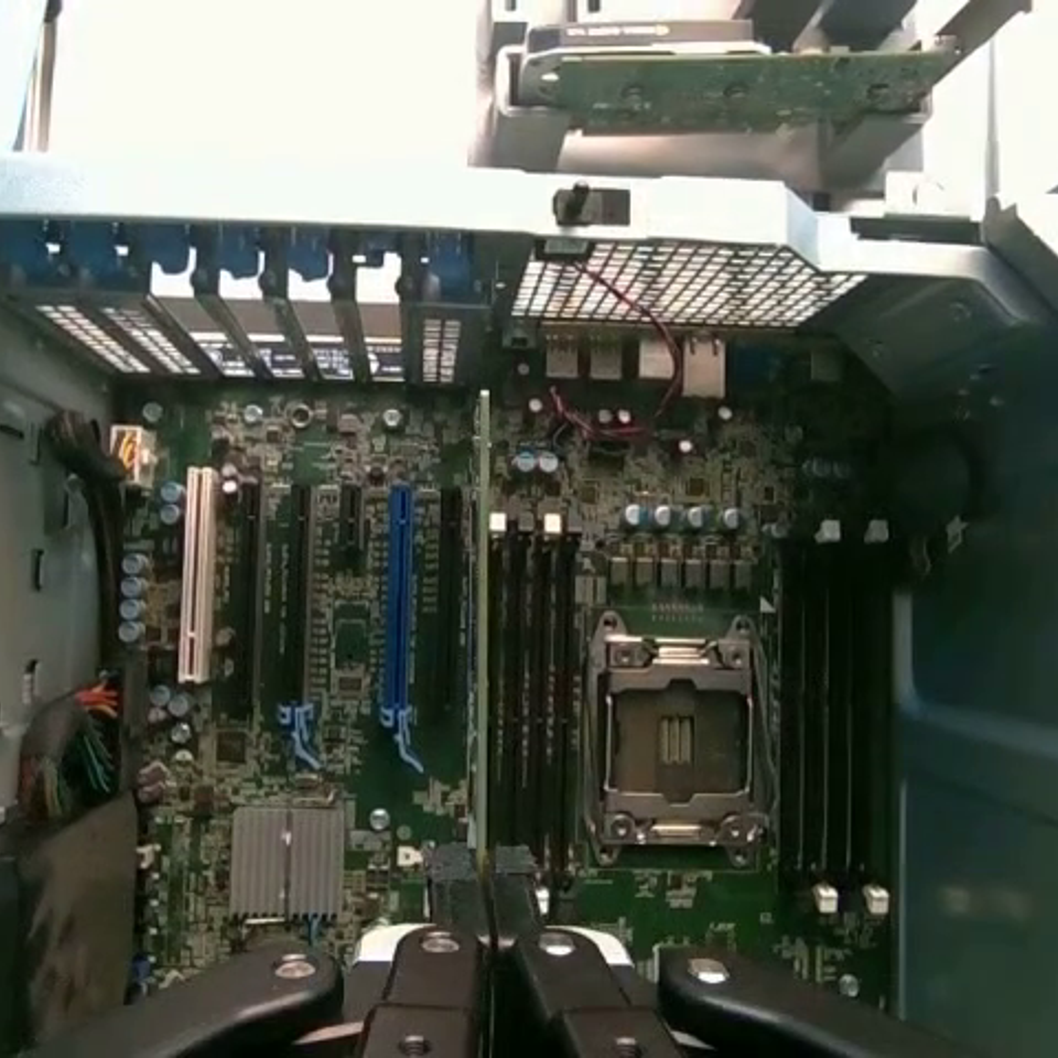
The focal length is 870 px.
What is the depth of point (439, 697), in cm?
35.4
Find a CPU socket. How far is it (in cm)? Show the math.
Location: (673, 706)
Edges: (672, 637), (680, 844)
Apparent size = sqrt((680 - 672)^2 + (844 - 637)^2) = 207 px
True size: about 8.4 cm
Distance from the camera = focal length * true size / apparent size = 870 * 8.4 / 207 = 35.3 cm
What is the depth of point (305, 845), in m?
0.35
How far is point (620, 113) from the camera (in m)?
0.36
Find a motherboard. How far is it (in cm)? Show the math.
Location: (556, 607)
Edges: (147, 673), (881, 669)
Apparent size = sqrt((881 - 147)^2 + (673 - 669)^2) = 734 px
True size: about 30.5 cm
Distance from the camera = focal length * true size / apparent size = 870 * 30.5 / 734 = 36.2 cm
